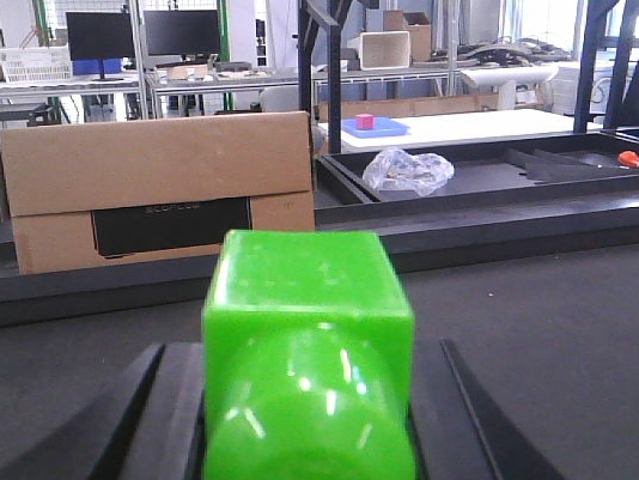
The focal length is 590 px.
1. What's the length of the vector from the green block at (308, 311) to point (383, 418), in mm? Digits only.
18
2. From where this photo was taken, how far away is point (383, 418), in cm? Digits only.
8.0
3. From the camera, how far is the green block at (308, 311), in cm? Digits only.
8.7
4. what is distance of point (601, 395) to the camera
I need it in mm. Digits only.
713
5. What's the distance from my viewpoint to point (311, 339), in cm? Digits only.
8.5
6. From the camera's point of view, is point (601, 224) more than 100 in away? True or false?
false
